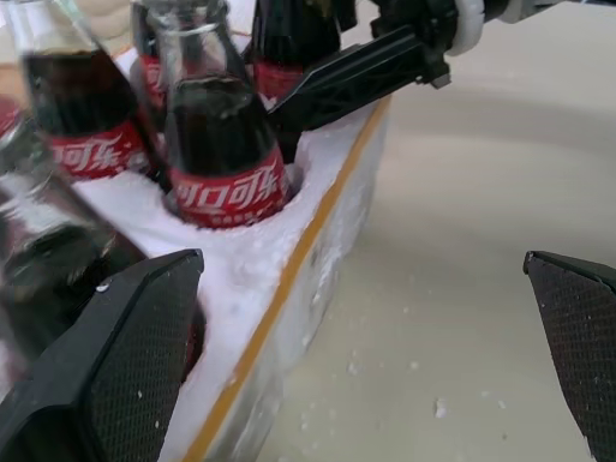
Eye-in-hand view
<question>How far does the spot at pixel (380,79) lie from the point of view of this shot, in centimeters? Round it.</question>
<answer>About 21 cm</answer>
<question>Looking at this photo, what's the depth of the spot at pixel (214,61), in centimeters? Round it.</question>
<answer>About 17 cm</answer>
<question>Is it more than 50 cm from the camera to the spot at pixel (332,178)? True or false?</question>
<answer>False</answer>
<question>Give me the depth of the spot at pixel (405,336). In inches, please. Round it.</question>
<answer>About 10 in</answer>
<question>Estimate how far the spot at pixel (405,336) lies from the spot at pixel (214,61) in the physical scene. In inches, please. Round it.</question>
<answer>About 7 in</answer>
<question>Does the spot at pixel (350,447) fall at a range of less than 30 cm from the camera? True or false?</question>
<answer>True</answer>
